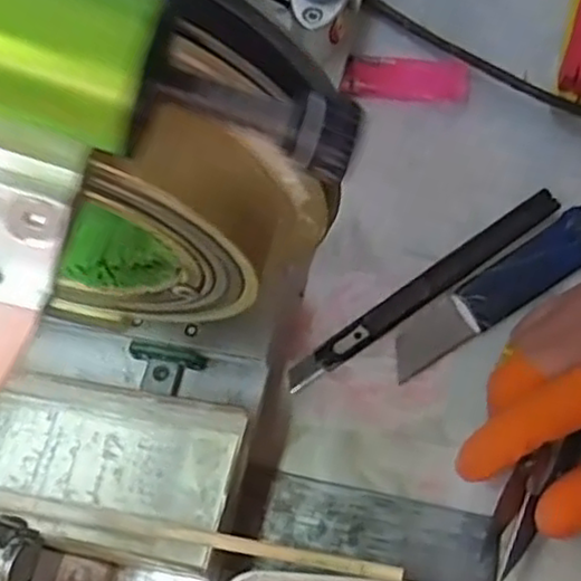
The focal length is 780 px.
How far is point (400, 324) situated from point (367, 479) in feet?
0.210

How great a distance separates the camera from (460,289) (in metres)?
0.320

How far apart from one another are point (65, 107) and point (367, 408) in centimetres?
21.5

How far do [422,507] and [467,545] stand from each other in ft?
0.070

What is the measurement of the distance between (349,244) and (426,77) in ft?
0.312

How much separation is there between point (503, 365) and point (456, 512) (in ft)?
0.200

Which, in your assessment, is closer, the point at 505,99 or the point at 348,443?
the point at 348,443

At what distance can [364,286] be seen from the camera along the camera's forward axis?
1.078ft

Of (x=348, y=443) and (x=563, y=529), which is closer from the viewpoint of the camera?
(x=563, y=529)

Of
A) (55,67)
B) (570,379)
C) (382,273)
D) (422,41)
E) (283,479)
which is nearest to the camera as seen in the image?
(55,67)

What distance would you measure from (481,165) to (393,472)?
144 millimetres

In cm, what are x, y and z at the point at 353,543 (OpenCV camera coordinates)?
(2.4, 9.4, 29.1)

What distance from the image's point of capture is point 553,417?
254 millimetres

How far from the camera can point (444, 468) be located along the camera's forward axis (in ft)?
0.986

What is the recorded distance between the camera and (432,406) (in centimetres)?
30.9

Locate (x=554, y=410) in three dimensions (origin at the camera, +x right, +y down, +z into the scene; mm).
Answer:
(89, 40, 254)

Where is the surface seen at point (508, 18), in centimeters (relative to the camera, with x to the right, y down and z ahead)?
(11.2, -13.9, 38.1)

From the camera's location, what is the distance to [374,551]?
11.37 inches

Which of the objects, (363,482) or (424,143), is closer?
(363,482)

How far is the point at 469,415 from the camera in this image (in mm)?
306

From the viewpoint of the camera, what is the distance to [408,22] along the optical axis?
1.232 feet

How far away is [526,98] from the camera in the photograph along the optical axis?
351mm

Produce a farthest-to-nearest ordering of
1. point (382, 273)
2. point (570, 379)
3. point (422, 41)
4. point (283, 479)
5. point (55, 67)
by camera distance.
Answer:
1. point (422, 41)
2. point (382, 273)
3. point (283, 479)
4. point (570, 379)
5. point (55, 67)
